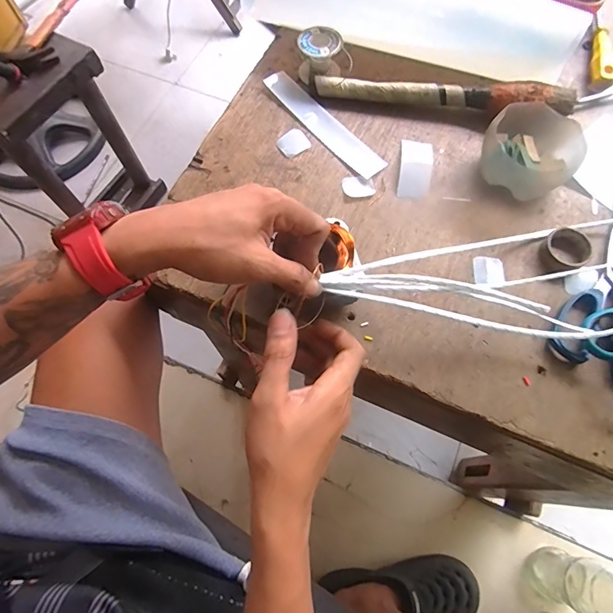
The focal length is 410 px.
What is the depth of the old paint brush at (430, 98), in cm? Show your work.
Opposite edges: (317, 92), (577, 100)
Physical size parallel to the image plane ≈ 29.4 cm
Apparent size = √((577 − 317)² + (100 − 92)²) = 260 px
Distance from the camera = focal length × physical size ÷ apparent size = 410 × 29.4 ÷ 260 = 46.4 cm
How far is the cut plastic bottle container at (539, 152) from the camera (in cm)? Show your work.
Opposite edges: (481, 152), (586, 152)
Physical size parallel to the image plane ≈ 11.0 cm
Apparent size = 586 − 481 = 105 px
Distance from the camera = focal length × physical size ÷ apparent size = 410 × 11.0 ÷ 105 = 43.0 cm
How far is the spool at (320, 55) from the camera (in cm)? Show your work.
Opposite edges: (310, 27), (310, 85)
Physical size parallel to the image plane ≈ 6.8 cm
Apparent size = 85 − 27 = 58 px
Distance from the camera = focal length × physical size ÷ apparent size = 410 × 6.8 ÷ 58 = 48.1 cm
